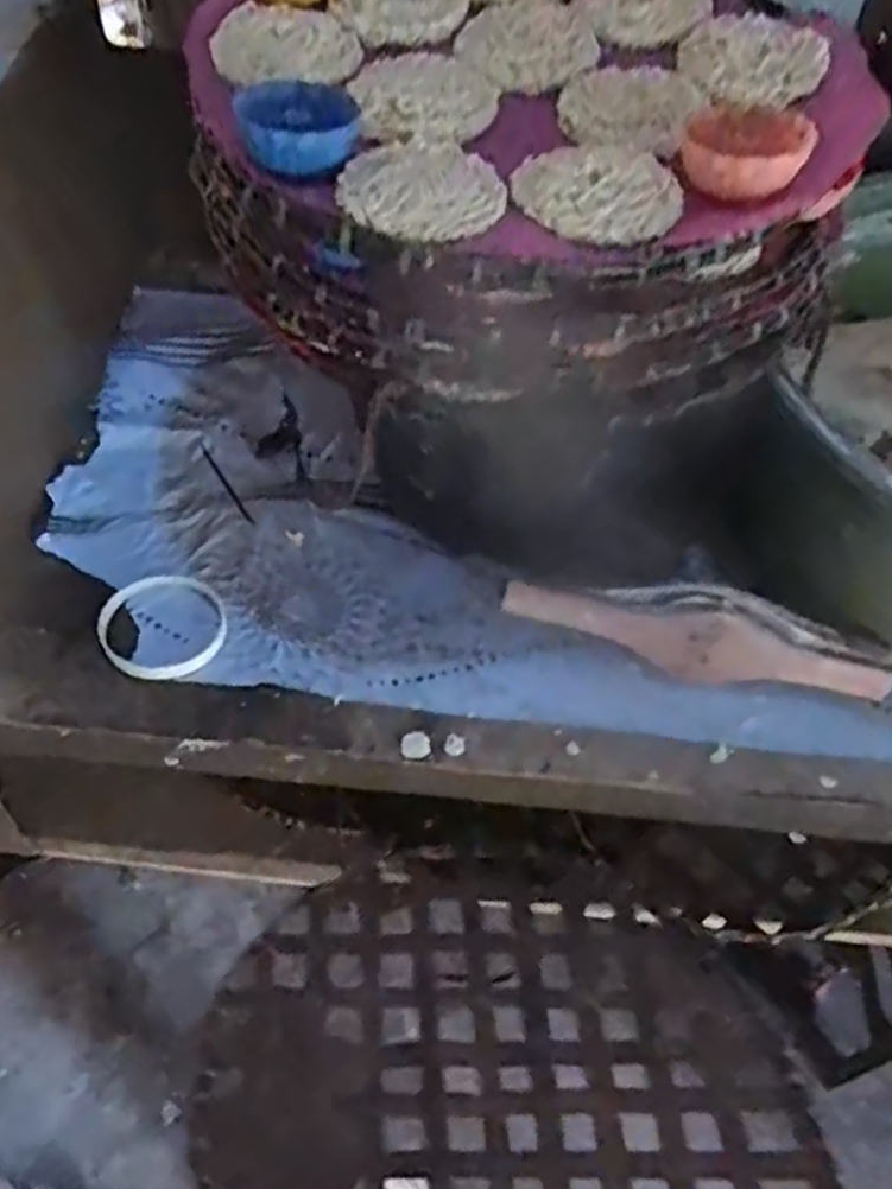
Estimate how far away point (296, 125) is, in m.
0.455
